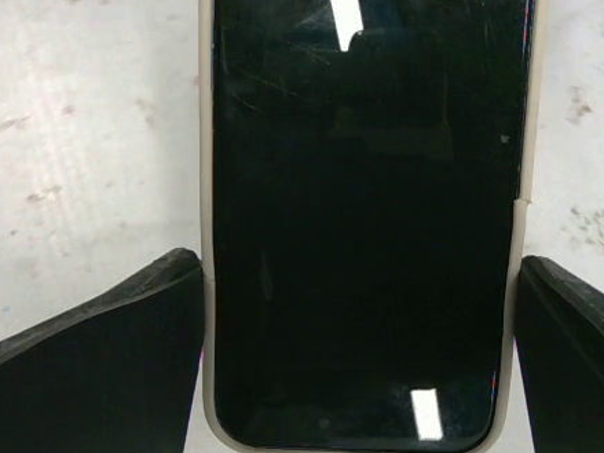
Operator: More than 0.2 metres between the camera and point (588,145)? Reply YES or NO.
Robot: YES
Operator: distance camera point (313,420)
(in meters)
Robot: 0.145 metres
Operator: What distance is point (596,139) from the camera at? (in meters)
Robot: 0.314 metres
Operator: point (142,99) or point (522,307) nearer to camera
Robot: Point (522,307)
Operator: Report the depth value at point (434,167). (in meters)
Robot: 0.128 metres
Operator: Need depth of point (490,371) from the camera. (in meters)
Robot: 0.136 metres
